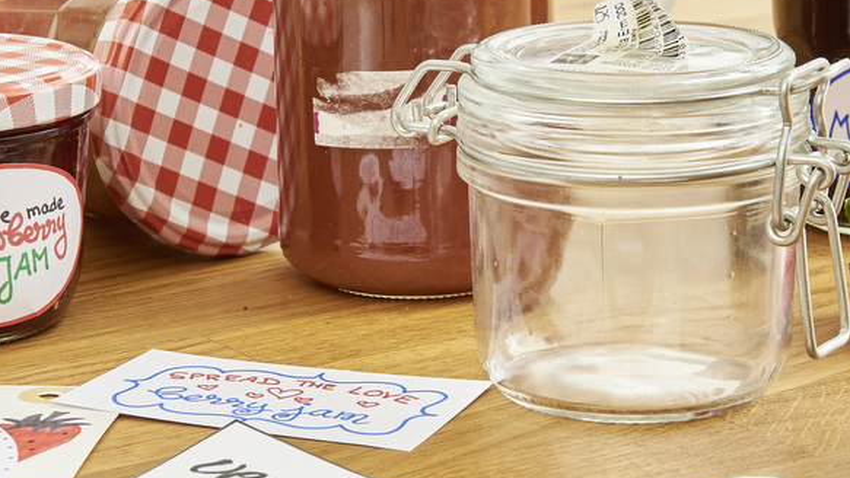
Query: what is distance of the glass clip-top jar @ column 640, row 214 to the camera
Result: 0.619 metres
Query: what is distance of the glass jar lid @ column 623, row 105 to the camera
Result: 0.611 metres
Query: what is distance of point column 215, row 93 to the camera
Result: 0.770 metres
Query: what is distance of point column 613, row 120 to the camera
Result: 0.612 metres
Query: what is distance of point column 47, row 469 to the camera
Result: 0.605 metres
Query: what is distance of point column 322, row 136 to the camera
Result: 0.712 metres
